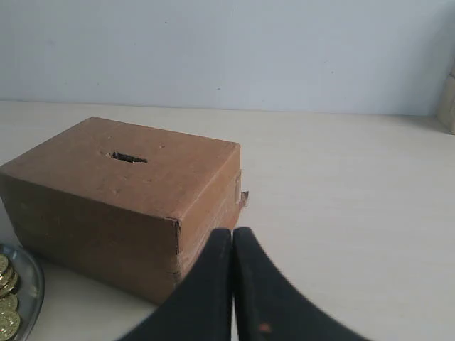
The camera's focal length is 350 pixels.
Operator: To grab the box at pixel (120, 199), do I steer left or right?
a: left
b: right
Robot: a: left
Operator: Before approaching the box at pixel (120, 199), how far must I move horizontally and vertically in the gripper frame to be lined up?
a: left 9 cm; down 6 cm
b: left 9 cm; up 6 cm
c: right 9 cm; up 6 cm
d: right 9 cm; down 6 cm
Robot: a: left 9 cm; down 6 cm
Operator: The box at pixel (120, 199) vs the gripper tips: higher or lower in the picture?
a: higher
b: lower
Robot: a: higher
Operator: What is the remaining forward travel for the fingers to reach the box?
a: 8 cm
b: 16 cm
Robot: b: 16 cm
